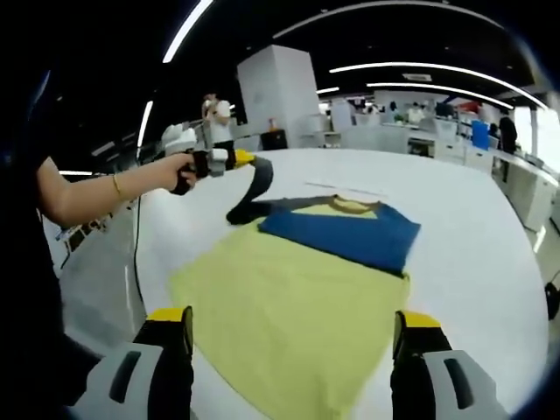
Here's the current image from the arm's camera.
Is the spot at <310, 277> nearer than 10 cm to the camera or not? No.
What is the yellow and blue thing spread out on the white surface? It looks like a shirt, with a yellow body and a blue section.
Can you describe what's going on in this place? A yellow and blue garment lies on a big white table, with a pair of yellow-tipped gripper fingers in the foreground. An arm reaches in from the left towards another yellow-tipped device that seems to be holding a dark piece of fabric. Behind the table is a busy open room with a black ceiling, bright strip lights and a few people.
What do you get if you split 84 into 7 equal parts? Each part is 12.
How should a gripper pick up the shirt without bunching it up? Pinch it lightly near an edge or corner and lift slowly, so the fabric stays mostly flat.
